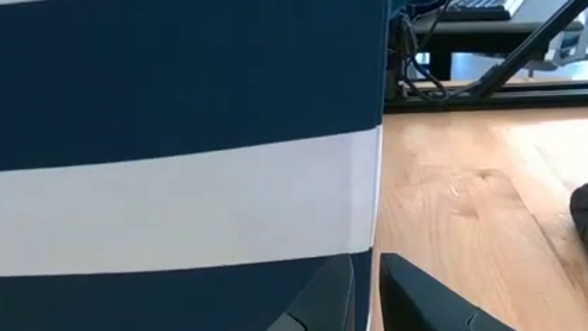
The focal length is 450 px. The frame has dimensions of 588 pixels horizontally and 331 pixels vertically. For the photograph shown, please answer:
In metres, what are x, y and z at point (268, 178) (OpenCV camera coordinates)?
(-0.011, 0.006, 0.199)

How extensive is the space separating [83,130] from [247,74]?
0.242 ft

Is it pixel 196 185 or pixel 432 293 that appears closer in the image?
pixel 432 293

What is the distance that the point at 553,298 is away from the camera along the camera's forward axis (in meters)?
0.30

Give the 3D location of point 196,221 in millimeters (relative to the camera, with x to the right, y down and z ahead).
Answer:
(-45, 26, 213)

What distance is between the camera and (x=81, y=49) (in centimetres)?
17.2

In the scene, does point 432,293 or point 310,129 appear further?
point 310,129

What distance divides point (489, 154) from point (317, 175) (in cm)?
39.3

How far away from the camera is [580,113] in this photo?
602mm

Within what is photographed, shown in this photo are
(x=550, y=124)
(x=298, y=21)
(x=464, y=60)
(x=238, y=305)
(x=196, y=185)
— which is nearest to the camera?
(x=298, y=21)

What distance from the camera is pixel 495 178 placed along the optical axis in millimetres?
467

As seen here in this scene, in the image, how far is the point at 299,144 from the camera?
0.19 metres

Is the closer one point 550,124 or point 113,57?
point 113,57

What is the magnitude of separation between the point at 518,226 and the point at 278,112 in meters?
0.29

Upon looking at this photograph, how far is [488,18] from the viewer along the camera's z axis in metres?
0.96

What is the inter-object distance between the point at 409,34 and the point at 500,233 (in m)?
0.39

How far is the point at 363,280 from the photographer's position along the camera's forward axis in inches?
9.20

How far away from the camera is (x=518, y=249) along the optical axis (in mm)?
353

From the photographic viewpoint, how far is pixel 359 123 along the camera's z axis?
18.4 cm

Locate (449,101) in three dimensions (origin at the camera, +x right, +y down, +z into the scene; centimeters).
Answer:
(23.3, -9.6, 67.2)

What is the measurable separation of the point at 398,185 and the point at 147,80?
1.151ft

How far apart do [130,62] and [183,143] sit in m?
0.04

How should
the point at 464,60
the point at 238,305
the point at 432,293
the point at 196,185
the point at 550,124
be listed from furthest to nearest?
the point at 464,60
the point at 550,124
the point at 238,305
the point at 196,185
the point at 432,293
